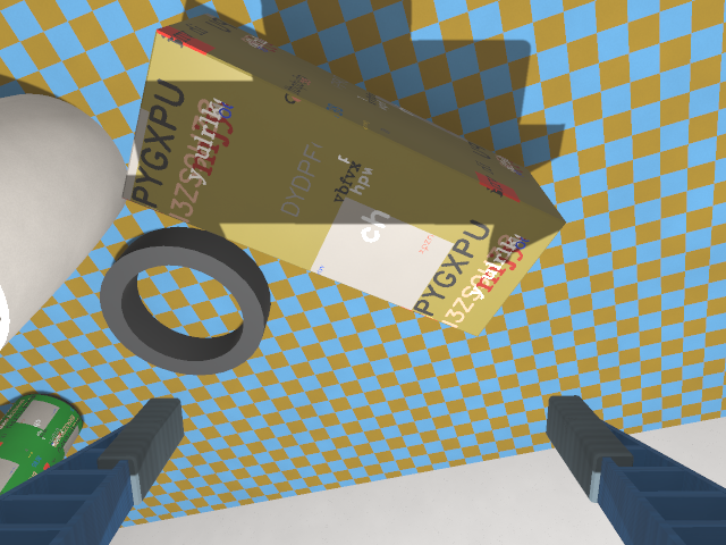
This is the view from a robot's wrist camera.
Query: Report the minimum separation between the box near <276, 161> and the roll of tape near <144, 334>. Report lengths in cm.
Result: 4 centimeters.
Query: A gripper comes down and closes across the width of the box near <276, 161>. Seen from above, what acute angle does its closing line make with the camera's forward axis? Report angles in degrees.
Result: 25°.
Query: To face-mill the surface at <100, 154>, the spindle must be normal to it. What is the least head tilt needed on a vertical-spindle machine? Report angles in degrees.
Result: 85°.
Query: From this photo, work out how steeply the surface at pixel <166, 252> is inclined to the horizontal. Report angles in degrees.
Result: 1°.
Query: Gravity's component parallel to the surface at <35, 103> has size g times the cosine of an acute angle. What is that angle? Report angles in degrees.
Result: 5°.
